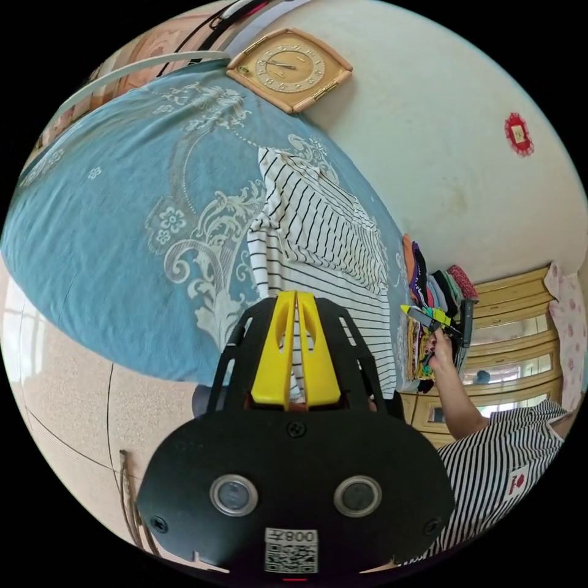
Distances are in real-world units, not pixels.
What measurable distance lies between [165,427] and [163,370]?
1009 mm

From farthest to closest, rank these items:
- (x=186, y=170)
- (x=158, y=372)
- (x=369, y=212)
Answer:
1. (x=369, y=212)
2. (x=186, y=170)
3. (x=158, y=372)

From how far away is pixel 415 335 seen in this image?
1.12 metres

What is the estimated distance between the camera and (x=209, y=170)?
1.122 feet

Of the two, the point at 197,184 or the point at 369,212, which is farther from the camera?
the point at 369,212

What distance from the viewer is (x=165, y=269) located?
26.4 centimetres

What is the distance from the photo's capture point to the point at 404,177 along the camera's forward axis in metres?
1.01

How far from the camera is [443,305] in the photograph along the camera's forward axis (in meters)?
1.59

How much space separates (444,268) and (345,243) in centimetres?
210.5

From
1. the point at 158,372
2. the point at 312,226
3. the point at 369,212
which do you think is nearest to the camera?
the point at 158,372

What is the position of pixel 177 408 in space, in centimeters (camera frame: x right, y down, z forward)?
(-74.3, 68.5, 79.4)

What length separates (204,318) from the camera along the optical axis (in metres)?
0.30

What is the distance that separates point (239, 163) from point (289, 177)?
17.9 cm

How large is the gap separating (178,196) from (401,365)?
4.383 feet

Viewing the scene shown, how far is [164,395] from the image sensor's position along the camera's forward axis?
29.96 inches

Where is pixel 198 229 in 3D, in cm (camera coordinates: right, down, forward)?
(-20.9, -14.7, 31.5)

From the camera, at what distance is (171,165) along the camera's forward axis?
27.3 cm

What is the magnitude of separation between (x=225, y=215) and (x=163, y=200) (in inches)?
5.87

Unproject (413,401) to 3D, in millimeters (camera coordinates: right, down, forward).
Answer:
(1832, 1605, 2038)

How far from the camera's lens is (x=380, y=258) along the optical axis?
90.9 cm

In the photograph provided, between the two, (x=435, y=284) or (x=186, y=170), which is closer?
(x=186, y=170)

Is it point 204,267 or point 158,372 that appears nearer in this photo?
point 158,372

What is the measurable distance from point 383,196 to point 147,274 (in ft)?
5.44
